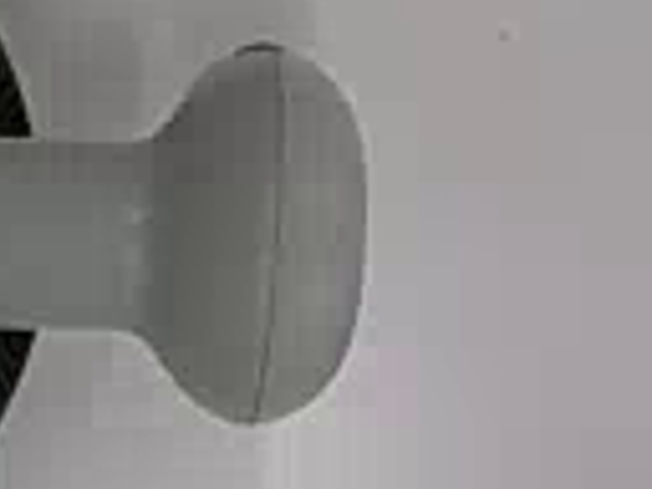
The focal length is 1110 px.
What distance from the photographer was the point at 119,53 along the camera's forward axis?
261mm

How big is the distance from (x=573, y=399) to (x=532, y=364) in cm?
2.6

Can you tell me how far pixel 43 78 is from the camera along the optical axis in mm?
251

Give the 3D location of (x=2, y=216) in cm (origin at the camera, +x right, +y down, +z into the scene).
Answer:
(-5.4, -0.5, 18.9)

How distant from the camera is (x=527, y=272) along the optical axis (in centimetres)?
35.5

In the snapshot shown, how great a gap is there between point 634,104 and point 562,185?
0.148 ft

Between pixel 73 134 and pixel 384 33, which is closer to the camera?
pixel 73 134

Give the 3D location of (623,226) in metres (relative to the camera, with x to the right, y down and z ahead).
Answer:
(0.104, -0.006, 0.383)

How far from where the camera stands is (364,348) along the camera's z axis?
0.32 meters

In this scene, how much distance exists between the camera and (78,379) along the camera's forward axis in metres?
0.27

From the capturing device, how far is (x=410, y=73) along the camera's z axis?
31.6cm

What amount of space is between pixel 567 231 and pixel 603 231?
0.73 inches

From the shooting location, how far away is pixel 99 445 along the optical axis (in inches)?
10.70

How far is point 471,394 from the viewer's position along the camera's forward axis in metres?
0.35

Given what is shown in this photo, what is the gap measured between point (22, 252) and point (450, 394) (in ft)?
0.60
